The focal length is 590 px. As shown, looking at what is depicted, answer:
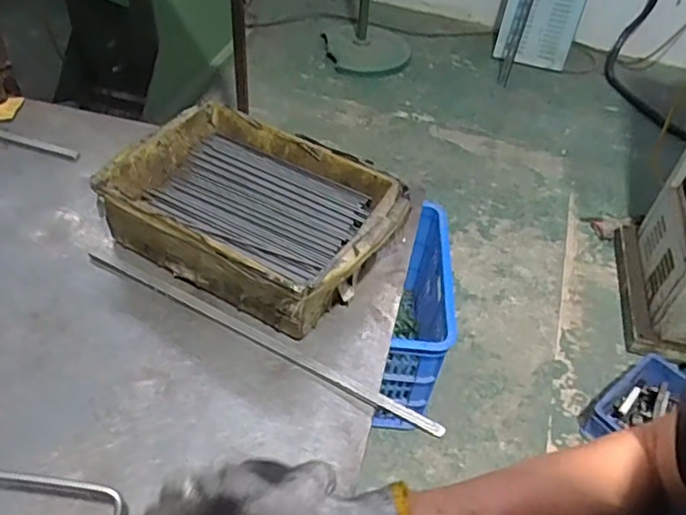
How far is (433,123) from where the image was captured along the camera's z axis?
6.691 ft

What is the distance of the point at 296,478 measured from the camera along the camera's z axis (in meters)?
0.322

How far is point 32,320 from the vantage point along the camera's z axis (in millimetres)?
506

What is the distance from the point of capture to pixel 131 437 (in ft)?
1.453

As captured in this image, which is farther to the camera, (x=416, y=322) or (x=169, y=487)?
(x=416, y=322)

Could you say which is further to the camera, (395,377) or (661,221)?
(661,221)

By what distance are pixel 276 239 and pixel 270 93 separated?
4.911 feet

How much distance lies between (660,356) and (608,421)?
10.03 inches

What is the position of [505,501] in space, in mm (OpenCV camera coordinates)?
(94, 141, 339)

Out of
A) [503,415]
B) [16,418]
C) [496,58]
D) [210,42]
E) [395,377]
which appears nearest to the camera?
[16,418]

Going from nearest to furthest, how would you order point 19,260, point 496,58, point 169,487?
point 169,487
point 19,260
point 496,58

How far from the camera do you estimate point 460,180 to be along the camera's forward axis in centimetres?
182.4

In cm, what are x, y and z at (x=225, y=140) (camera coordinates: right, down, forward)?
(-12.7, -12.6, 63.2)

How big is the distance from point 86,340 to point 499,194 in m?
1.503

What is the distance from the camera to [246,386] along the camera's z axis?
0.483m

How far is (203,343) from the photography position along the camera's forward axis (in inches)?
19.91

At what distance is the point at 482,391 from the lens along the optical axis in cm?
131.1

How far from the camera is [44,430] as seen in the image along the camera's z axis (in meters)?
0.437

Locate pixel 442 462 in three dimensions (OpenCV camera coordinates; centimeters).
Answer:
(20.4, 41.7, 119.6)

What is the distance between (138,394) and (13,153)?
360 mm

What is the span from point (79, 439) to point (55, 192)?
295mm

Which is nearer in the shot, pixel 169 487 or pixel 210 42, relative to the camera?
pixel 169 487

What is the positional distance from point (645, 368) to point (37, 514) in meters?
1.272
